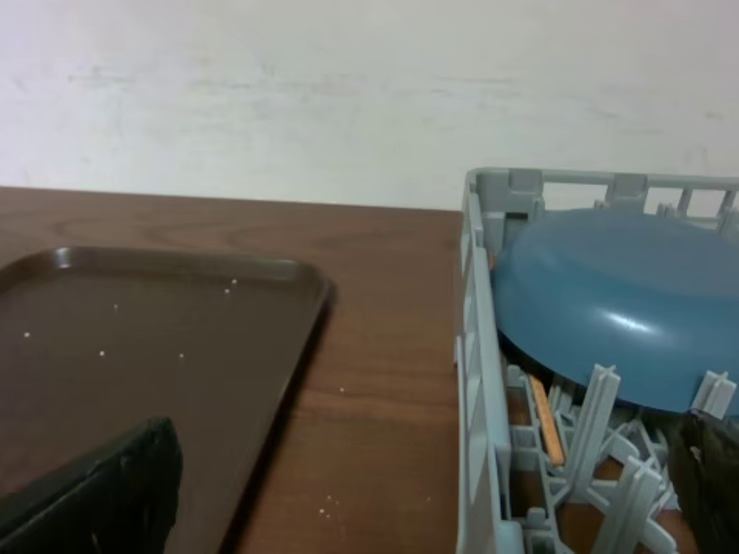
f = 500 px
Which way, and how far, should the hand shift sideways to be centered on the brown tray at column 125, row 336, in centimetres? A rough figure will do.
For the brown tray at column 125, row 336: 23 cm left.
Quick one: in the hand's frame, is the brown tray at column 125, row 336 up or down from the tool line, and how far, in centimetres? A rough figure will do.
The gripper should go 13 cm down.
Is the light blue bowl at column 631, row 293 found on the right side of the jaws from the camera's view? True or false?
True.
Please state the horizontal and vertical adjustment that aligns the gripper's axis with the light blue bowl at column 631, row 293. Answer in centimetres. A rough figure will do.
Go 11 cm right and 5 cm down.
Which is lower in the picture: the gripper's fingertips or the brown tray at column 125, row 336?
The gripper's fingertips are lower in the picture.
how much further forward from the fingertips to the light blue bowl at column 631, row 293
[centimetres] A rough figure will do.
17 cm along the approach axis.
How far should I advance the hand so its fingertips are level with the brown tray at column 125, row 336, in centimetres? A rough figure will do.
Approx. 26 cm.
